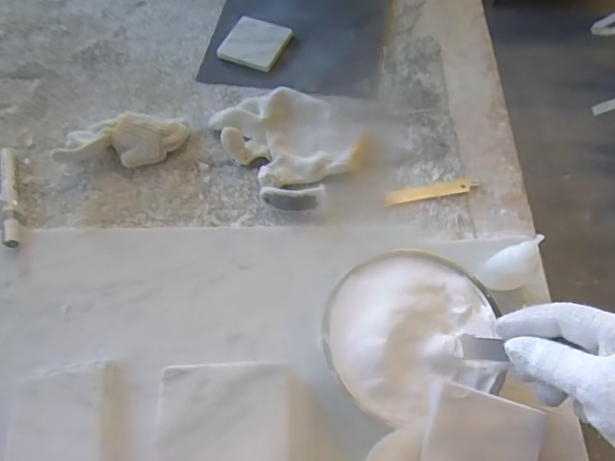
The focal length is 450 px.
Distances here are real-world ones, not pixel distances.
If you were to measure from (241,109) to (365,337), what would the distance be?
1.021 feet

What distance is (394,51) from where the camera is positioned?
0.59 metres

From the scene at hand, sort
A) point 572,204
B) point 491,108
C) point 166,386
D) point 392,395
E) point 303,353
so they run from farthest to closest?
1. point 572,204
2. point 491,108
3. point 303,353
4. point 392,395
5. point 166,386

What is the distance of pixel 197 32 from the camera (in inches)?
24.54

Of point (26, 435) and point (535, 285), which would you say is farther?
point (535, 285)

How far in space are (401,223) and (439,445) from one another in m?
0.23

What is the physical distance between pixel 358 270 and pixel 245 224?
0.470 ft

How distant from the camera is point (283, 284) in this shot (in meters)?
0.45

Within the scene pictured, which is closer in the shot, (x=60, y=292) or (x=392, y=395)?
(x=392, y=395)

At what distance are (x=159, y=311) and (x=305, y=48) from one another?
383mm

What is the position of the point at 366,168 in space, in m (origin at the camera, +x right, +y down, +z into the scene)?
(0.066, -0.069, 0.505)

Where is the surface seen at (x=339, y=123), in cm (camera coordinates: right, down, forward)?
(3.7, -12.4, 52.9)

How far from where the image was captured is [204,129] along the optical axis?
1.796 ft

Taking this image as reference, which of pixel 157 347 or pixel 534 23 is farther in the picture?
pixel 534 23

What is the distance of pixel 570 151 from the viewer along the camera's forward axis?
144.1cm

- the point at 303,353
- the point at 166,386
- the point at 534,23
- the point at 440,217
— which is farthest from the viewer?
the point at 534,23

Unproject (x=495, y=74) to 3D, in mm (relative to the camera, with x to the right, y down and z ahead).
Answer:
(237, -197, 573)

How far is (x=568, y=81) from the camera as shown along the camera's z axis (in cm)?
149.8

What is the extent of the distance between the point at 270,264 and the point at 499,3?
1659 millimetres

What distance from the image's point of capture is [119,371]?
0.40 meters

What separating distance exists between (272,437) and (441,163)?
1.200ft

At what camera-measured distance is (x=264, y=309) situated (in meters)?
0.44

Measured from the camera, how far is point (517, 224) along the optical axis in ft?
1.57
